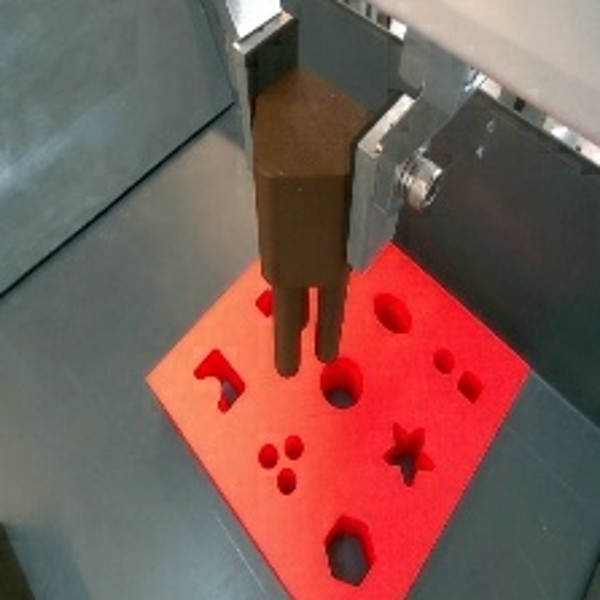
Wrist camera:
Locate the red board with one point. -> (x=334, y=410)
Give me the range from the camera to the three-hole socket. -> 13.2 inches
